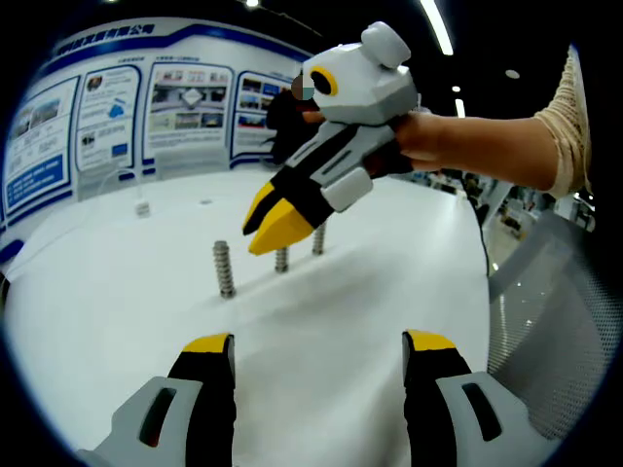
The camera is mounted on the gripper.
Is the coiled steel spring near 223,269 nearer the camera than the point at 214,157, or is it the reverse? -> the coiled steel spring near 223,269
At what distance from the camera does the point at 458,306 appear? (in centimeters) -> approximately 20 centimeters
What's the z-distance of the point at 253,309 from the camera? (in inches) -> approximately 7 inches
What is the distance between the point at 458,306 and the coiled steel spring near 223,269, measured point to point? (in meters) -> approximately 0.27 meters
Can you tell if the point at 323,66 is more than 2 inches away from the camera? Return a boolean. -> true
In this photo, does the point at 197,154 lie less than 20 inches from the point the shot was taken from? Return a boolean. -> false
